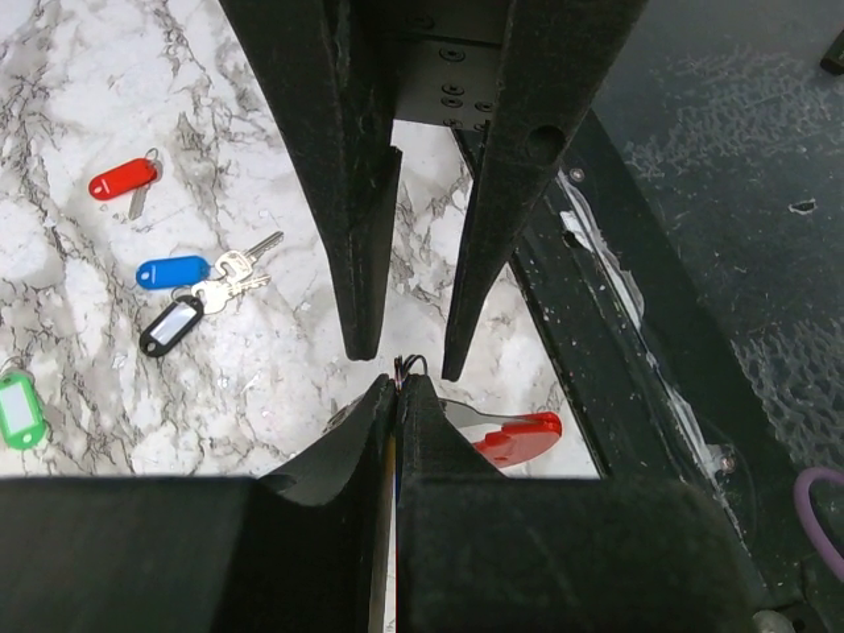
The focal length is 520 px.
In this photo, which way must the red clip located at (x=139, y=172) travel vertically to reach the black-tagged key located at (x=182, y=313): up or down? down
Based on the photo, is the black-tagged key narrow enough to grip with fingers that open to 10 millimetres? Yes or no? no
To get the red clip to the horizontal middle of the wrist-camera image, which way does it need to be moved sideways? right
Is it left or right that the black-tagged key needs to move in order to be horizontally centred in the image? right
